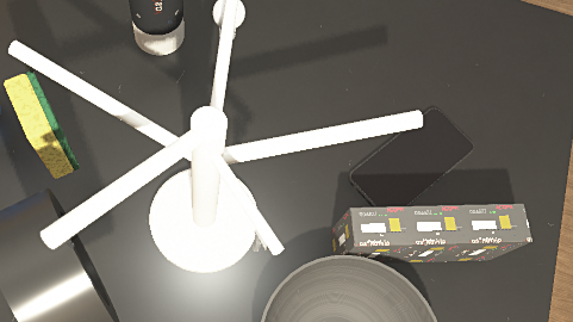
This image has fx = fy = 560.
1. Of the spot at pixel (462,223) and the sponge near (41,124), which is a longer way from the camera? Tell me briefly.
The spot at pixel (462,223) is further.
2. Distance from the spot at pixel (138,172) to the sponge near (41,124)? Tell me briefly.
My estimate is 13.0 centimeters.
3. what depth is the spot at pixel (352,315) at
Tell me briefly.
About 57.5 centimeters from the camera.
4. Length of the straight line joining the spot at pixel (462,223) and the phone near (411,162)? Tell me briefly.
My estimate is 11.9 centimeters.
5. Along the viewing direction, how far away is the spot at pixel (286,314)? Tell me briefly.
Maybe 55.0 centimeters.
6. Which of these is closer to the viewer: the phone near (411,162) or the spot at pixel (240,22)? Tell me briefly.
It's the spot at pixel (240,22).
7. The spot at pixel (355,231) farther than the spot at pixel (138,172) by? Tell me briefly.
Estimated 19.2 centimeters.
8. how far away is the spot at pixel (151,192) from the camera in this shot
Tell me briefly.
I'd say 59.7 centimeters.
